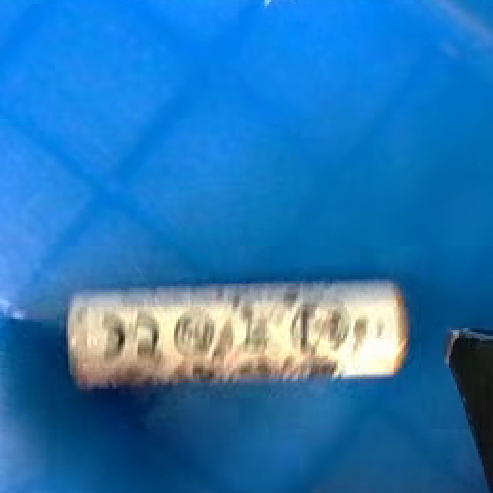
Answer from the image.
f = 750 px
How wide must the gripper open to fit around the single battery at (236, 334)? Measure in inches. 0.5 inches
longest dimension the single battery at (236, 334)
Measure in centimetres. 4.7 centimetres
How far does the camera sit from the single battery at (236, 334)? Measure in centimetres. 10.2 centimetres
